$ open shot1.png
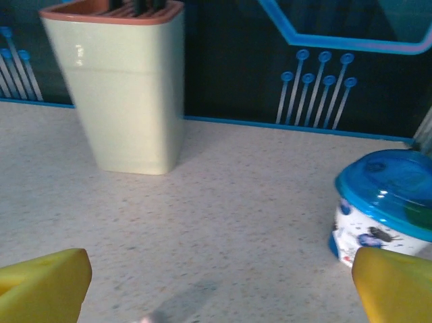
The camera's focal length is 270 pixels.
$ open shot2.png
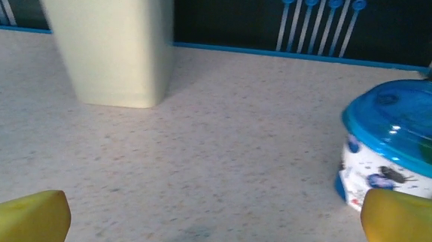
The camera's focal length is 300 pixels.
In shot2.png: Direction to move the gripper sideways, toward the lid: right.
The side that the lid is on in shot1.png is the right.
